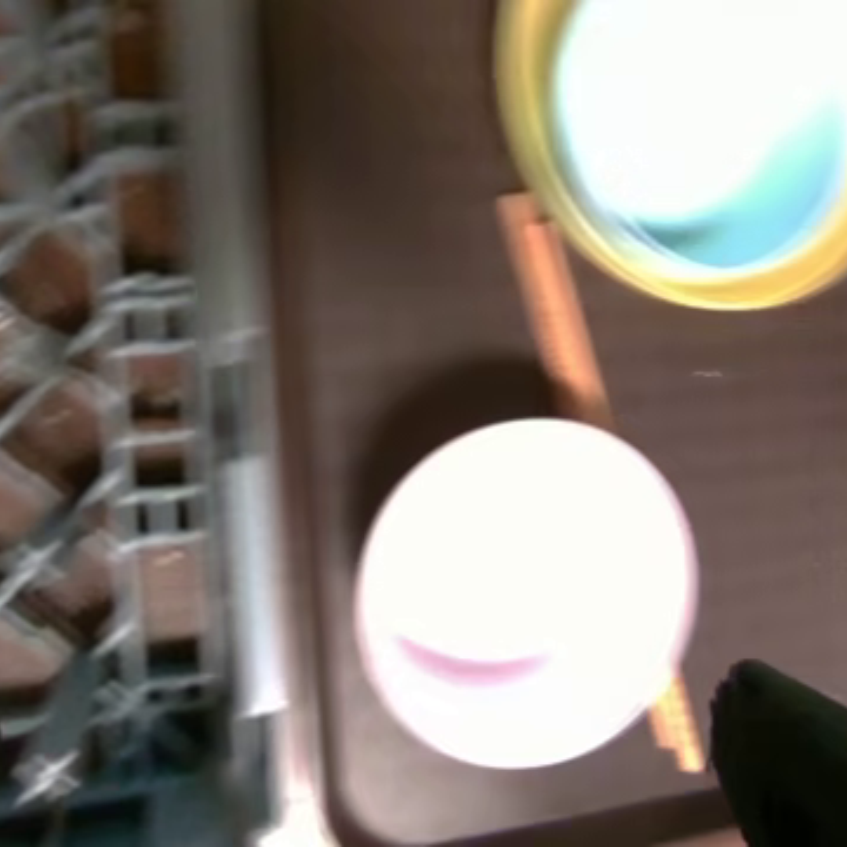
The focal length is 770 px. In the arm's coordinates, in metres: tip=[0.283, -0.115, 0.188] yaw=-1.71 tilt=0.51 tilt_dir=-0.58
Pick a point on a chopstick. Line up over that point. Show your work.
Chopstick: at (537, 250)
Going straight down, the gripper lands at: (256, 557)
Offset right in the image ~ 0.121 m
Offset up in the image ~ 0.103 m
Image right, in the arm's axes = (cos(yaw), sin(yaw)) = (cos(-1.71), sin(-1.71)) = (-0.139, -0.990)
Image up, in the arm's axes = (-sin(yaw), cos(yaw)) = (0.990, -0.139)
Move = offset right * image right + offset up * image up = 0.121 * (-0.139, -0.990) + 0.103 * (0.990, -0.139) = (0.085, -0.134) m
Target = tip + move = (0.283, -0.115) + (0.085, -0.134) = (0.368, -0.249) m
Distance to move = sqrt(0.085**2 + (-0.134)**2) = 0.159 m
Lined up before moving (within 0.02 m)? 0.159 >= 0.02, so no
